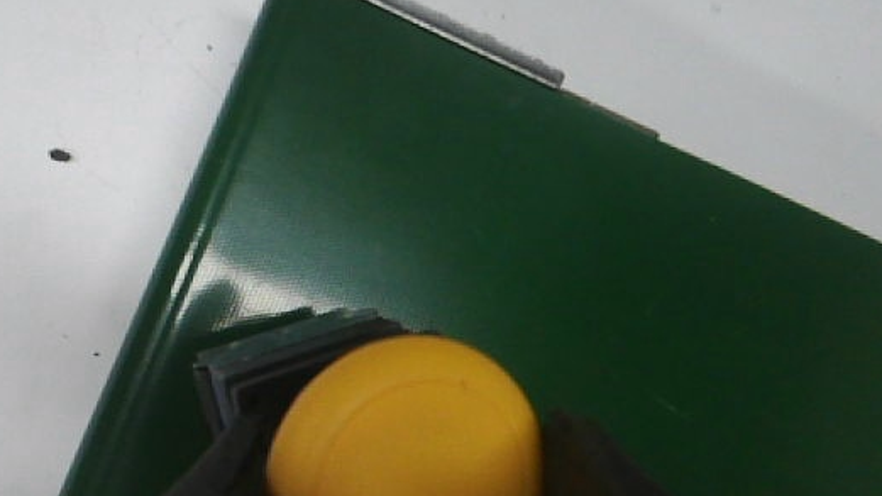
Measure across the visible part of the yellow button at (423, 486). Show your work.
Physical size ≈ 3.7 cm
Endpoints: (270, 486), (540, 486)
Size in pixels = 540 - 270 = 270 px
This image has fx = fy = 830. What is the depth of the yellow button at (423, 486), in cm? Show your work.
Distance = focal length * physical size / size in pixels = 830 * 3.7 / 270 = 11.4 cm
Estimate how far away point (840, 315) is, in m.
0.244
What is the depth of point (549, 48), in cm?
29.9
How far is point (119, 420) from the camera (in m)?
0.192
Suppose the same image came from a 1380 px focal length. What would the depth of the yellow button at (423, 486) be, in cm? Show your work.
Distance = focal length * physical size / size in pixels = 1380 * 3.7 / 270 = 18.9 cm
